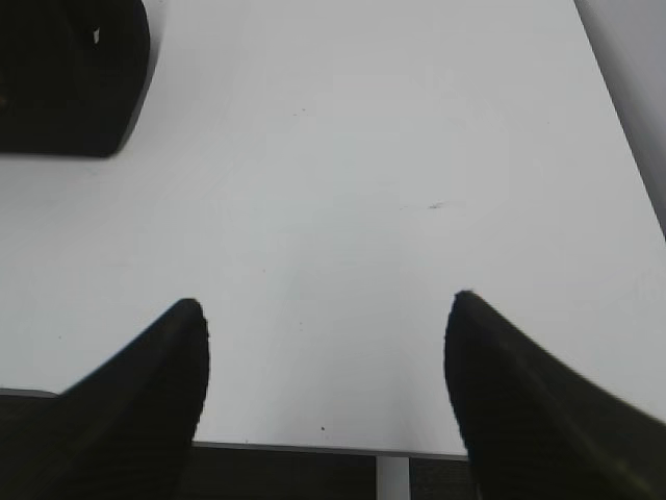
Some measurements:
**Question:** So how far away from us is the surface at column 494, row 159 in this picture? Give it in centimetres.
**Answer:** 45.1 cm

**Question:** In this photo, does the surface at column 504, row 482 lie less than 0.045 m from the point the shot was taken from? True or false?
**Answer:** False

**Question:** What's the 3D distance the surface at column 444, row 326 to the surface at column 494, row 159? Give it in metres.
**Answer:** 0.169 m

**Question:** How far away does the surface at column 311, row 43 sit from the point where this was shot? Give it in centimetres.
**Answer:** 51.7 cm

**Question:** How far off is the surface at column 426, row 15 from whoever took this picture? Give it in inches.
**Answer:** 21.6 in

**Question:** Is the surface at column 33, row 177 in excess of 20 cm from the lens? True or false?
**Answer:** True

